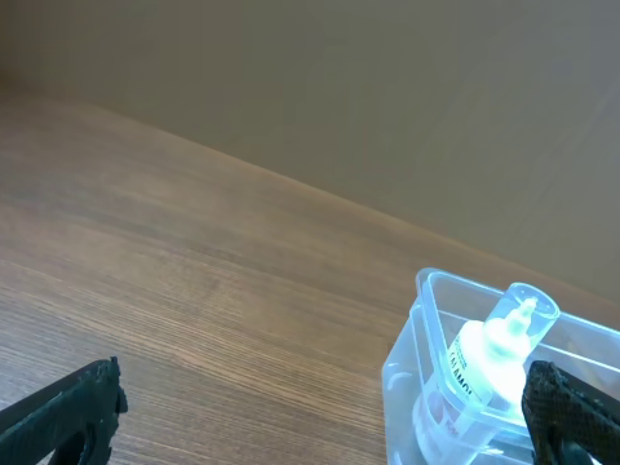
Prompt: how far left or right do the fingers have to go to be in line with the container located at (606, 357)
(A) right by 225 millimetres (B) left by 225 millimetres
Response: (A)

Prompt: Must the jaws be moved left so they line up with the bottle?
(A) Yes (B) No
Response: (B)

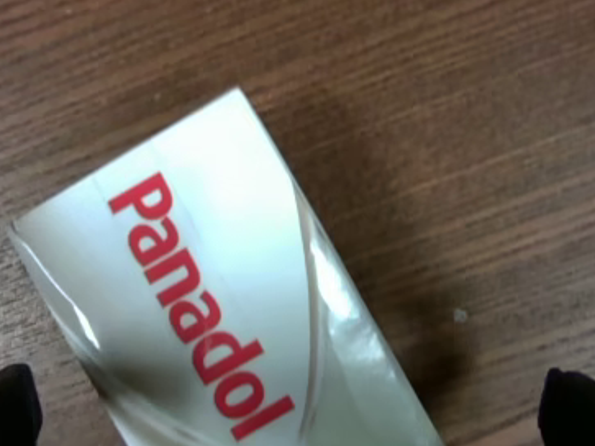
Prompt: how far left or right do the fingers have to go to be in line with the white carton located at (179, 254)
Response: Left by 20 millimetres

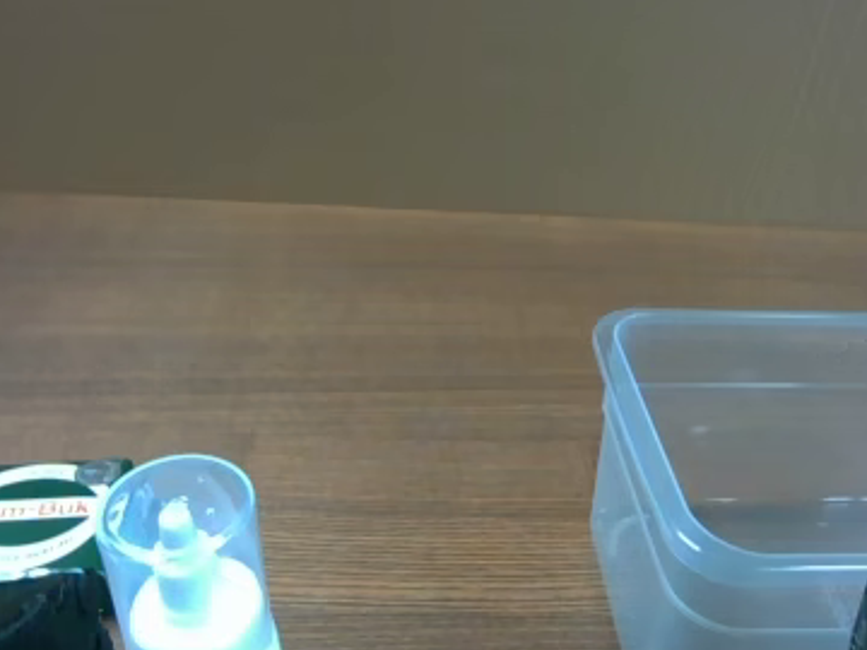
Prompt: how far left or right do the fingers have to go to be in line with the green Zam-Buk box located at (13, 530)
(A) left by 170 millimetres (B) right by 170 millimetres
Response: (A)

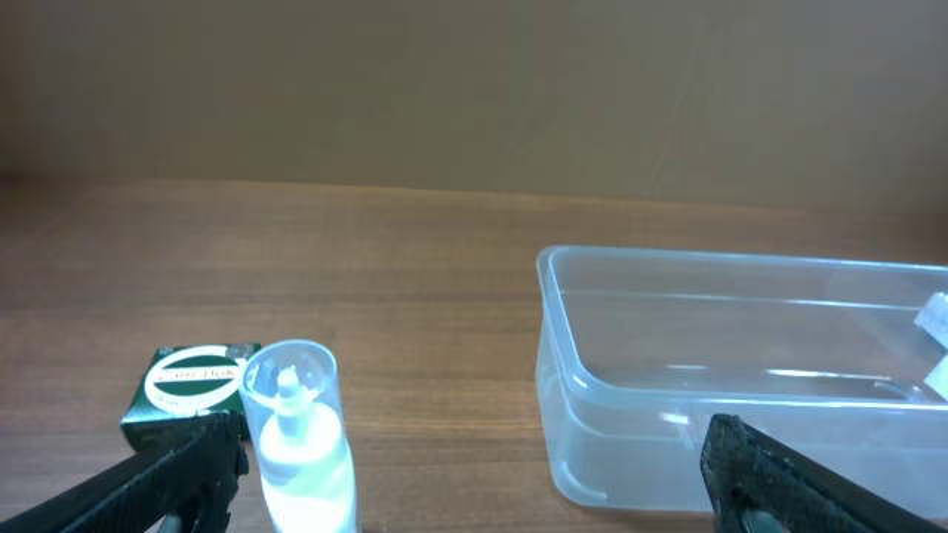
Prompt: how far left or right do the fingers have to go to be in line with the green Zam-Buk box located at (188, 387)
(A) left by 169 millimetres (B) right by 169 millimetres
Response: (A)

